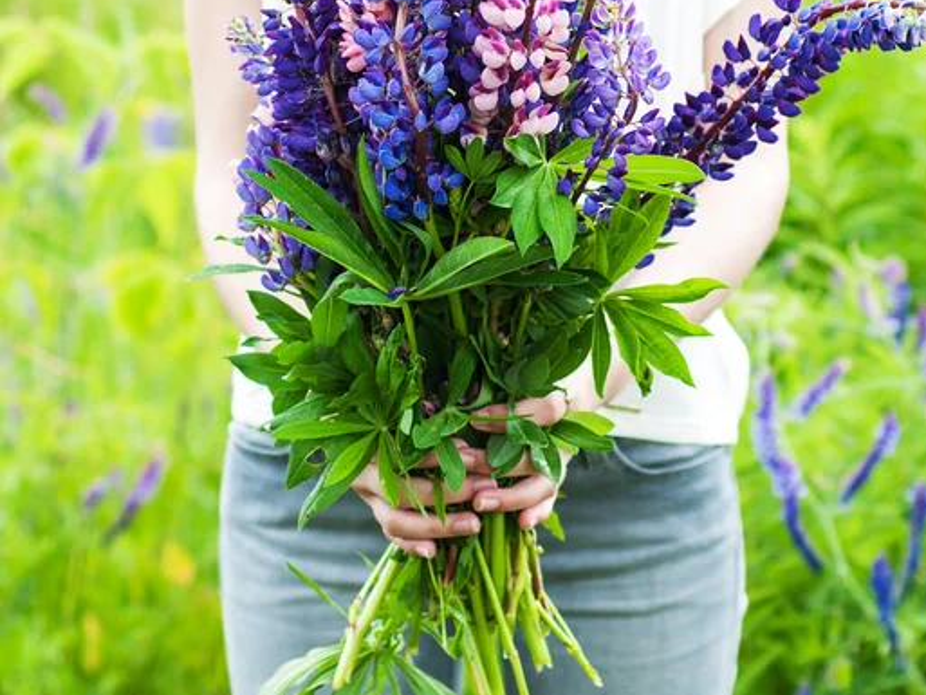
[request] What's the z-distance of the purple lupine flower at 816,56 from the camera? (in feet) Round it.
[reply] approximately 4ft
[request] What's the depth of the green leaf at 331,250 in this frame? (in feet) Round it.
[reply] approximately 4ft
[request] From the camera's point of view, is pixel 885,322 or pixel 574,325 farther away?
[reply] pixel 885,322
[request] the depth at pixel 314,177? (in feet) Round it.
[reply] approximately 4ft
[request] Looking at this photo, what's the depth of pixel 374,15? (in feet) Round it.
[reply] approximately 4ft
